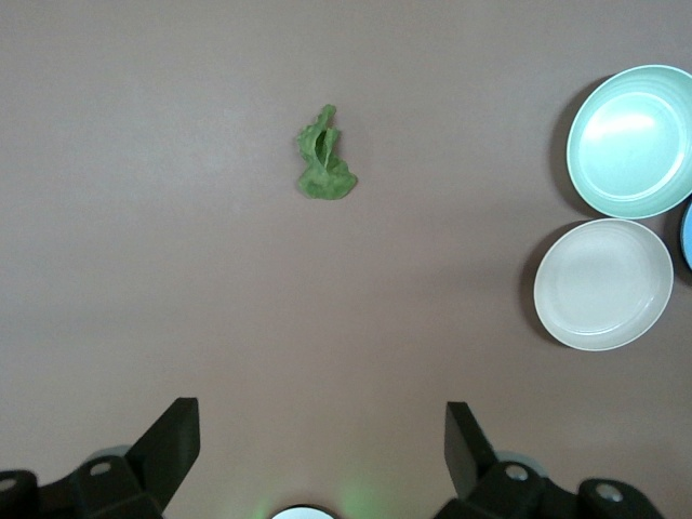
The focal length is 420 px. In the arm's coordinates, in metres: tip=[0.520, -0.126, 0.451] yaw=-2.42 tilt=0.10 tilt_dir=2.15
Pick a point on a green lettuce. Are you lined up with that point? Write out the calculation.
Green lettuce: pixel (328, 178)
Spot straight below the gripper: (346, 248)
Offset right in the image ≈ -0.023 m
Offset up in the image ≈ 0.100 m
Image right, in the arm's axes = (cos(yaw), sin(yaw)) = (cos(-2.42), sin(-2.42)) = (-0.751, -0.661)
Image up, in the arm's axes = (-sin(yaw), cos(yaw)) = (0.661, -0.751)
Move = offset right × image right + offset up × image up = -0.023 × (-0.751, -0.661) + 0.100 × (0.661, -0.751) = (0.083, -0.060) m
New position = tip + move = (0.520, -0.126) + (0.083, -0.060) = (0.603, -0.186) m
Length of the move = √(0.083² + (-0.060)²) = 0.102 m
Lined up (within 0.02 m)? 0.102 ≥ 0.02, so no
